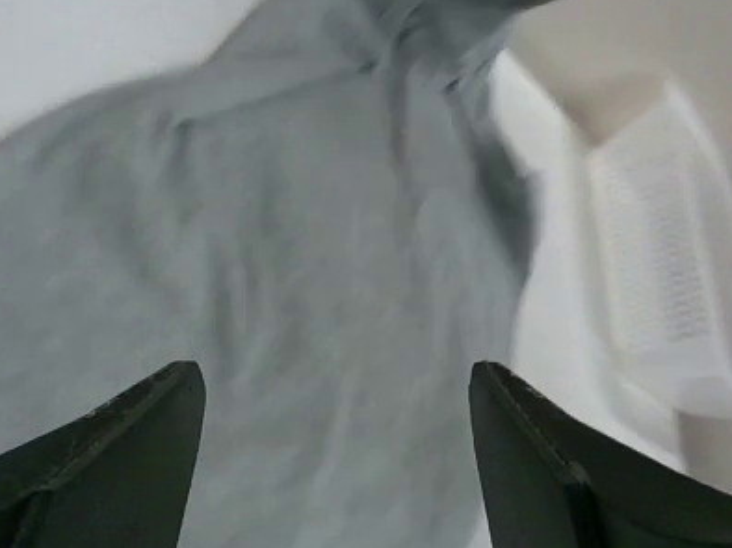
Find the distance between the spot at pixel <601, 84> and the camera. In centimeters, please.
81.6 cm.
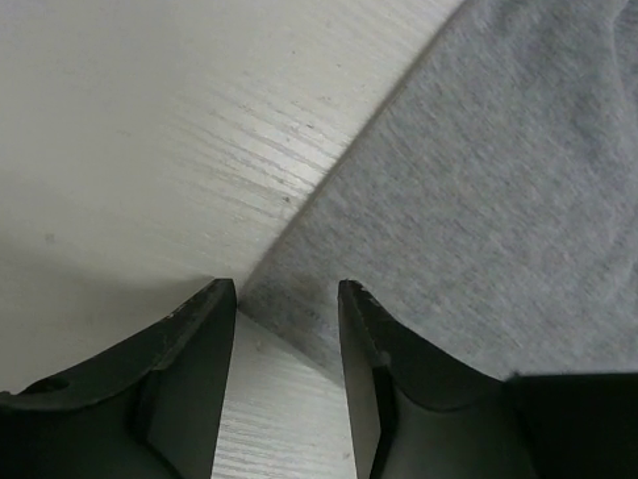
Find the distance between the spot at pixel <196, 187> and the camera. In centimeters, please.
14.7 cm.
